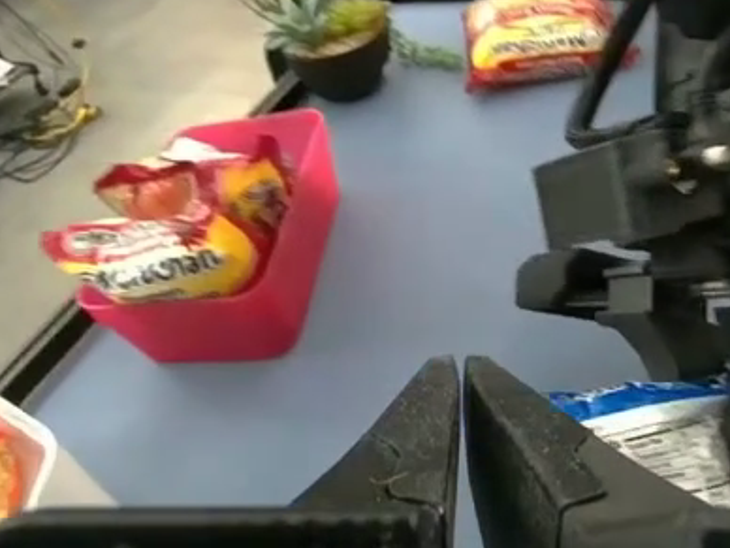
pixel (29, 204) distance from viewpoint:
247 cm
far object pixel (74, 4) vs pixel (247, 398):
pixel (74, 4)
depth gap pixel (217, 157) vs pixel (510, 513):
29 cm
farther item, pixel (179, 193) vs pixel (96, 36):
pixel (96, 36)
